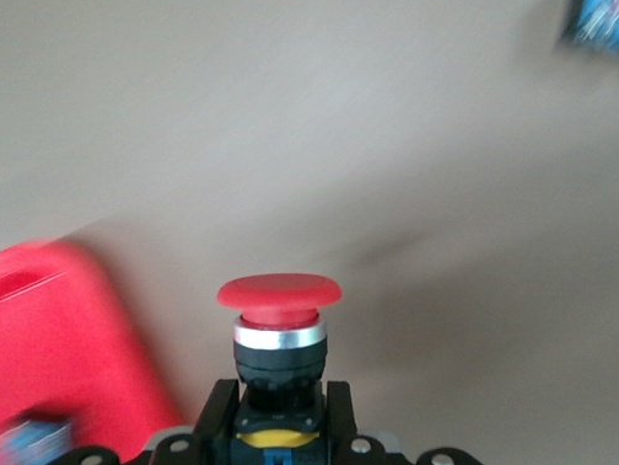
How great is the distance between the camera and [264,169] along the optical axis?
0.871ft

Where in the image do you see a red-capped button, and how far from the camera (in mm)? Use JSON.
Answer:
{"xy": [276, 333], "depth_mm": 128}

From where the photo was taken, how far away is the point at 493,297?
0.262 meters

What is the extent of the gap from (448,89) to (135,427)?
0.272 meters

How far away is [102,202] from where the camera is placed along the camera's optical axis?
27.8cm

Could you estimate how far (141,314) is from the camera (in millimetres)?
287

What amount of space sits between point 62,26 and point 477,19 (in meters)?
0.226

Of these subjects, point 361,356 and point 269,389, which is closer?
point 269,389

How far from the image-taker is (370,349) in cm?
27.6

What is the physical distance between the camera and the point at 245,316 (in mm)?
139

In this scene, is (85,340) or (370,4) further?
(85,340)

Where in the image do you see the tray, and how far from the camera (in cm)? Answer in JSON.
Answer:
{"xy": [26, 333], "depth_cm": 29.4}

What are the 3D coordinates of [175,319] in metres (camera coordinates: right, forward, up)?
(-0.080, 0.285, -0.052)

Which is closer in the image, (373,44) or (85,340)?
(373,44)

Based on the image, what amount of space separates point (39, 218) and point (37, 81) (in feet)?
0.260

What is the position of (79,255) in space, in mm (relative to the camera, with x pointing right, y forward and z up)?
(-138, 285, -14)

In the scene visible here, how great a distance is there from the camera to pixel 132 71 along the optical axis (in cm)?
26.4

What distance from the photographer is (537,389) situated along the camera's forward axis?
26.9 cm

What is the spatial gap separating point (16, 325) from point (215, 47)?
20.8 cm
